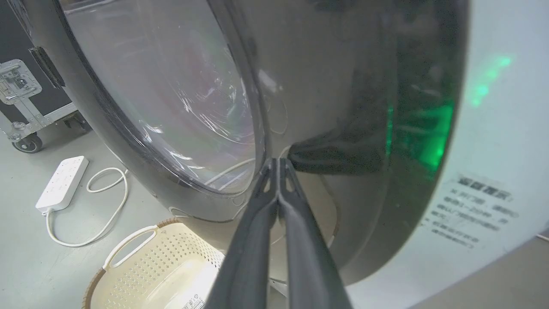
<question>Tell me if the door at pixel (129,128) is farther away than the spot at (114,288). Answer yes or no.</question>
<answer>No.</answer>
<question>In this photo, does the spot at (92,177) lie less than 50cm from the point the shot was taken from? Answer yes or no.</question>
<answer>No.</answer>
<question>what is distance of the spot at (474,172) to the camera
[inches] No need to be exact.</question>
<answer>Around 3in.</answer>
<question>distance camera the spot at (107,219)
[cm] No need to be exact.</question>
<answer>Its depth is about 64cm.</answer>
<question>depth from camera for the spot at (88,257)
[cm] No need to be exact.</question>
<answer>56cm, roughly.</answer>
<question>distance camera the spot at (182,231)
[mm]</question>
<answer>It's 478mm away.</answer>
